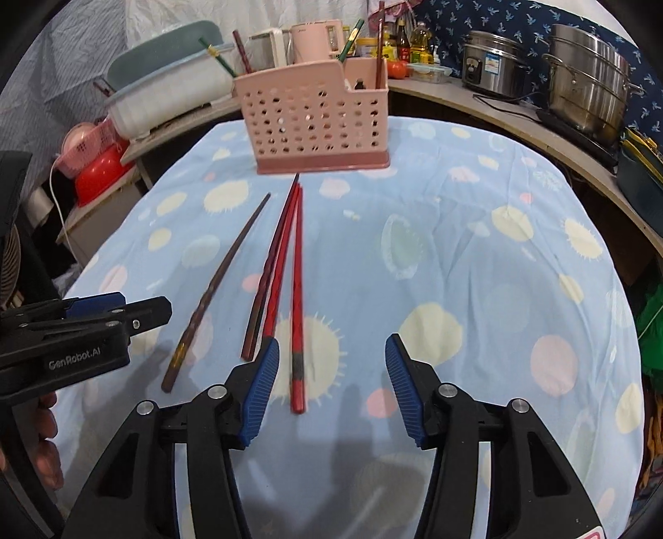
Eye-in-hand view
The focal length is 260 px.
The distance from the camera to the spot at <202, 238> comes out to 0.256 metres.
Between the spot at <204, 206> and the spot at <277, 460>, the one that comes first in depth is the spot at <277, 460>.
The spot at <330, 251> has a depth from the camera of 0.222 metres.
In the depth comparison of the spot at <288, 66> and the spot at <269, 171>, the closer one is the spot at <288, 66>.
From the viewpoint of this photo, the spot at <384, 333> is 0.170 metres away.
